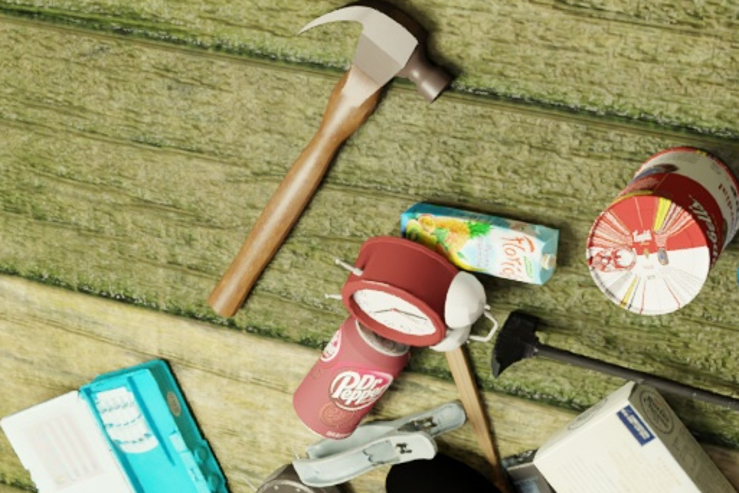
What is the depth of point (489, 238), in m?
1.03
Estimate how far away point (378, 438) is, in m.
1.16
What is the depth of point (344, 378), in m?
1.11
